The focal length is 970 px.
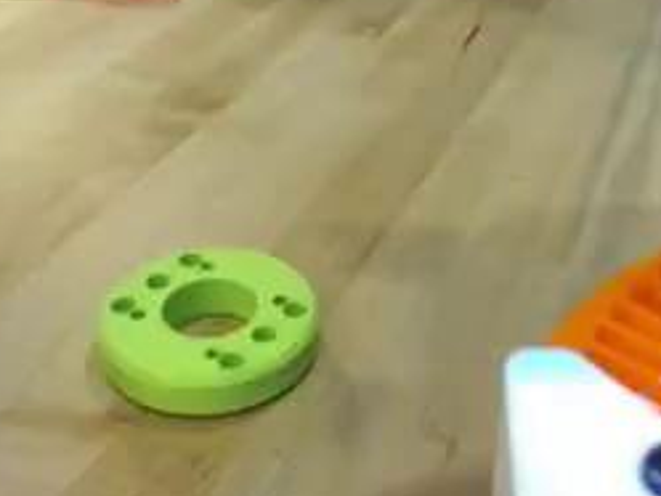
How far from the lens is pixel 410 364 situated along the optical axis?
40.8 cm

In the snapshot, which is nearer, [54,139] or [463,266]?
[463,266]

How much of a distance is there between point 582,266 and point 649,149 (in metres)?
0.132

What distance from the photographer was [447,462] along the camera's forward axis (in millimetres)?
364

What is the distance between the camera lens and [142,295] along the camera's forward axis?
415mm

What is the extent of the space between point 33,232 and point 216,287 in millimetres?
116

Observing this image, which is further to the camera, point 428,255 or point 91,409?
point 428,255

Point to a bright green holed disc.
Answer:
(208,324)

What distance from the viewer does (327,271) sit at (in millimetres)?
461

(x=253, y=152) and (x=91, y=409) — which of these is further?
(x=253, y=152)

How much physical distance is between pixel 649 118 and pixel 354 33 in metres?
0.218

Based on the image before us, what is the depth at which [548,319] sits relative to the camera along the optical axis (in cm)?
43.1

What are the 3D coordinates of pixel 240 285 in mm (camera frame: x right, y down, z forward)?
(-37, 16, 421)

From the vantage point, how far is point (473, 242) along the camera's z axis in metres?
0.477

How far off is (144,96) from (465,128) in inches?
7.66

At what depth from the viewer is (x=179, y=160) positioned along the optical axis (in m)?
0.541

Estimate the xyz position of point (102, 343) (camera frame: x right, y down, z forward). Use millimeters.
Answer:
(-88, 37, 395)

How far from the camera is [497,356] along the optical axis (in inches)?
16.16
